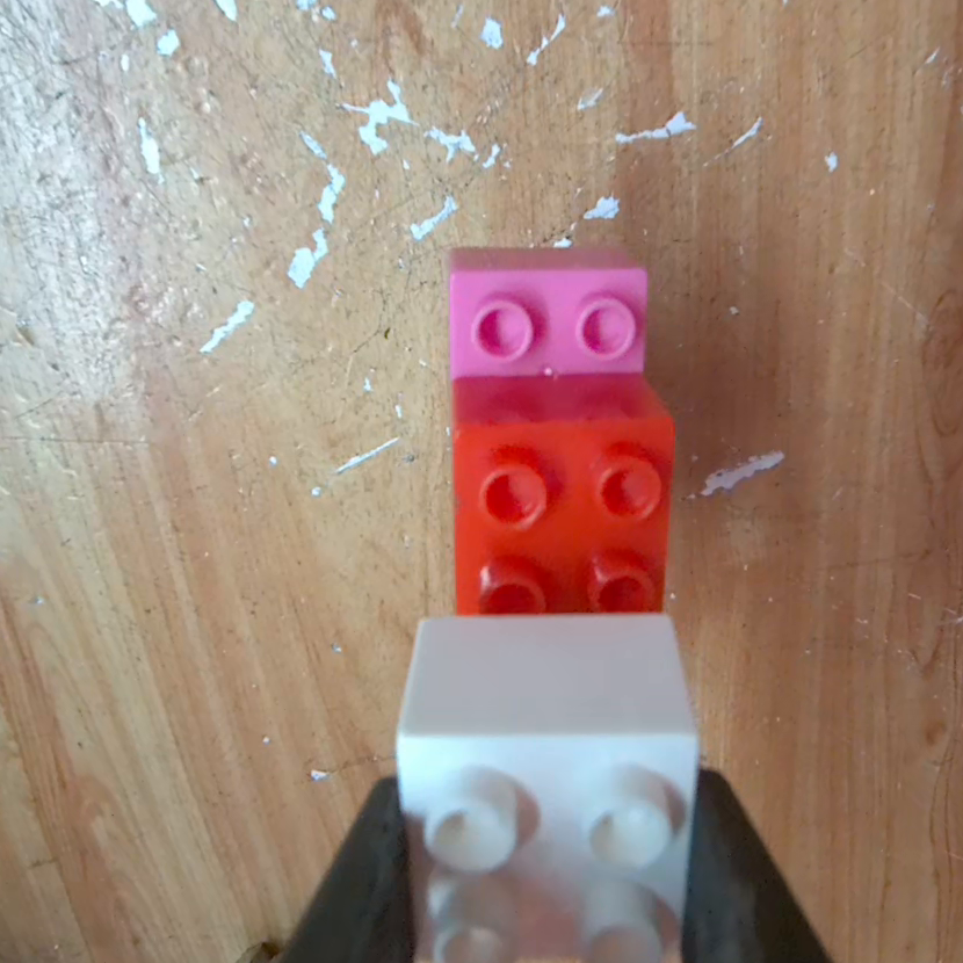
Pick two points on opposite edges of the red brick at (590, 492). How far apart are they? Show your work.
Physical size ≈ 3.1 cm
Endpoints: (456, 494), (671, 492)
Apparent size = √((671 - 456)² + (494 - 492)²) = 215 px
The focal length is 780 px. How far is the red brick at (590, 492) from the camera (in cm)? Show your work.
Distance = focal length × physical size / apparent size = 780 × 3.1 / 215 = 11.2 cm
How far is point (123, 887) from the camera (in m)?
0.267
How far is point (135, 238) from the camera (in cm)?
20.4
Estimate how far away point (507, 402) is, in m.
0.119
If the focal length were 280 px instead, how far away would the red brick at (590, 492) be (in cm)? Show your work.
Distance = focal length × physical size / apparent size = 280 × 3.1 / 215 = 4.0 cm
